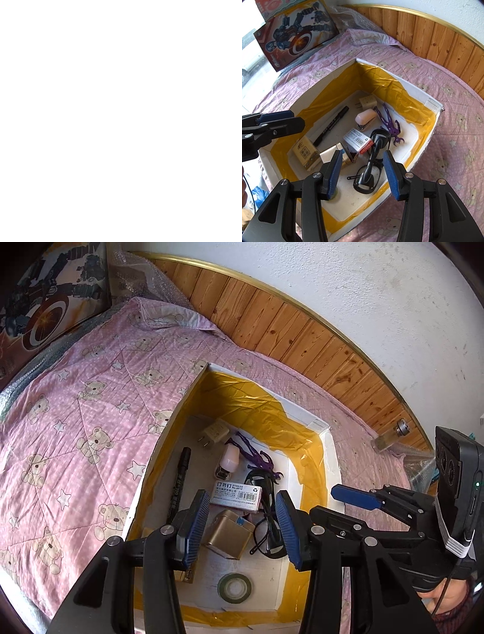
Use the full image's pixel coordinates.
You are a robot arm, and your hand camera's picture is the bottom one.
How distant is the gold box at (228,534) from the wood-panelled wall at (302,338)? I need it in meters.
0.573 m.
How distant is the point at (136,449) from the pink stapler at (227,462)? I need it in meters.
0.143 m.
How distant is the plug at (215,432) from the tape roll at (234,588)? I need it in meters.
0.248 m.
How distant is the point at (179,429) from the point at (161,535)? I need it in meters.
0.208 m.
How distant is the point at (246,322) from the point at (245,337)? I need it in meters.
0.053 m.
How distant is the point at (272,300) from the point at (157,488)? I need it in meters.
0.562 m.
